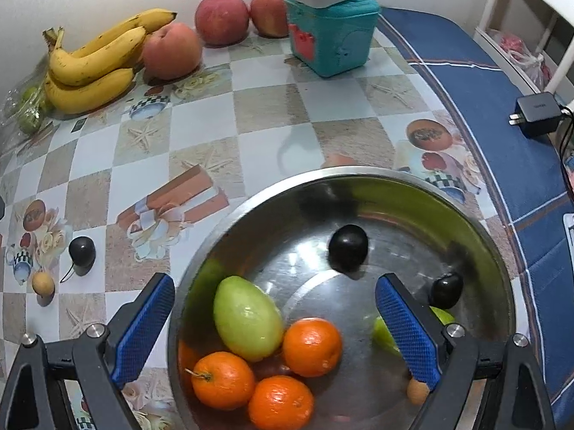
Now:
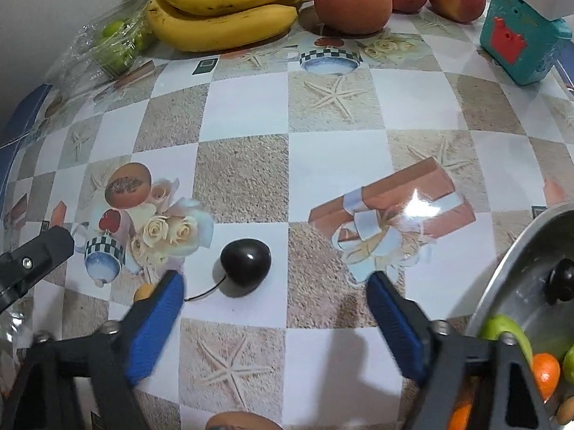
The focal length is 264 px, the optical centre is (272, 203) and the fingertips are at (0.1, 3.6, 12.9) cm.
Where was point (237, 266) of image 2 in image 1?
[74, 253]
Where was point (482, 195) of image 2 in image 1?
[238, 184]
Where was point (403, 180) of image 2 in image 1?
[174, 185]
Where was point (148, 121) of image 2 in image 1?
[45, 170]
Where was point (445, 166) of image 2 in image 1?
[208, 168]
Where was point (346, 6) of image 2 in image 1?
[158, 61]
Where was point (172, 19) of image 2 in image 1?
[59, 90]
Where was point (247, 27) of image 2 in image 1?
[101, 92]
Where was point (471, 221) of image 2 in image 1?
[224, 206]
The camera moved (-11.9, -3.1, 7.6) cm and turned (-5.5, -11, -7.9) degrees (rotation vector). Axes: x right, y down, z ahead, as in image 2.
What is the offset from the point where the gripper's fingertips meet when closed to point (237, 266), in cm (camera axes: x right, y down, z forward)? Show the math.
In image 1: (74, 253)
Lens distortion: too large to triangulate
Estimated depth: about 13.3 cm
Right of the camera = (x - centre x) * depth / focal length = (237 - 272) * 13.3 / 264 = -1.8 cm
Down from the camera = (y - centre y) * depth / focal length = (266 - 203) * 13.3 / 264 = 3.2 cm
Offset = (right, down, depth) - fingertips = (-1.8, 3.2, 13.3) - (0.1, 3.6, 12.9) = (-1.9, -0.4, 0.4) cm
Is that point where the fingertips would close? yes
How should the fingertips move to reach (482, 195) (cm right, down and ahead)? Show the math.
In image 1: (238, 184)
Lens distortion: too large to triangulate
Estimated depth: about 13.2 cm
Right of the camera: about 13.6 cm
Down from the camera: about -0.5 cm
Offset = (right, down, depth) - fingertips = (13.6, -0.5, 13.2) - (0.1, 3.6, 12.9) = (13.5, -4.1, 0.3) cm
Is that point where the fingertips would close? no
